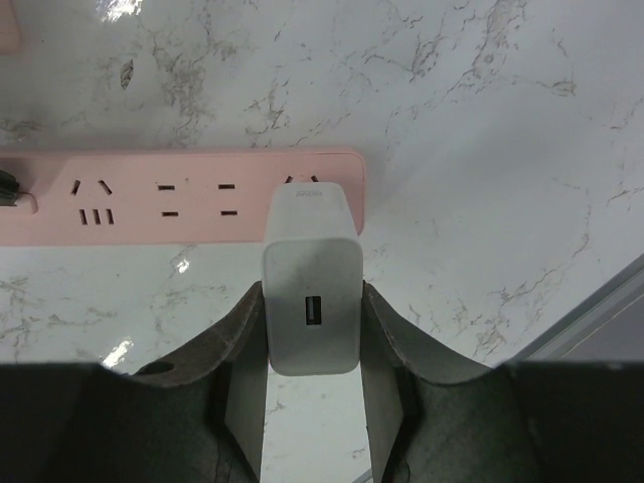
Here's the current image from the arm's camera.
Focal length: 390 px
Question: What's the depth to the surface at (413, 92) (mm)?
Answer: 196

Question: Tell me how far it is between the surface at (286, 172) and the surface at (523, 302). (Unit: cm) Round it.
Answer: 17

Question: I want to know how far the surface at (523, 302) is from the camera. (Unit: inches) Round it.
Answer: 10

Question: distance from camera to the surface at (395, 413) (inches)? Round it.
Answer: 3

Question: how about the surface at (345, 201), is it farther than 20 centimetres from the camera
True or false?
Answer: False.

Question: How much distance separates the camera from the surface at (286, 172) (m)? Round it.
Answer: 0.18

